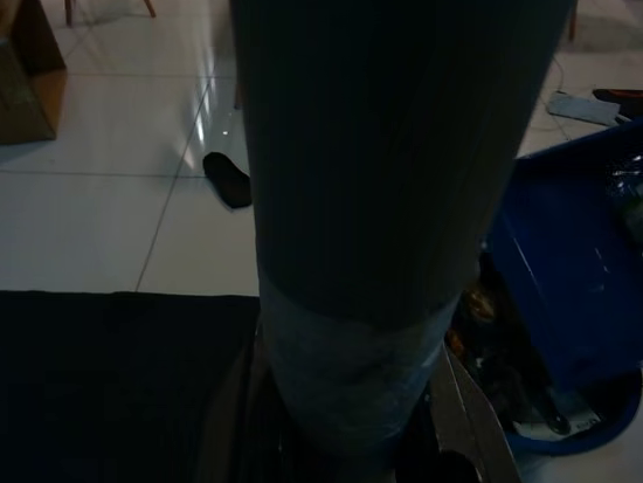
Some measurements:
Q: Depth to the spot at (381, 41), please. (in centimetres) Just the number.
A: 4.3
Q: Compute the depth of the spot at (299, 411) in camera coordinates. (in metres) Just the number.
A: 0.065
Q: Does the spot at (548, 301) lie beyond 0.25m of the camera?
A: Yes.
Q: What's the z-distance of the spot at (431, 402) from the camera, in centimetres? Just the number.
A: 7.0
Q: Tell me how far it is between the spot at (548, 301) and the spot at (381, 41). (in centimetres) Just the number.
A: 54.2
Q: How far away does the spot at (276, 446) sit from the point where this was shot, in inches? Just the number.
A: 2.5
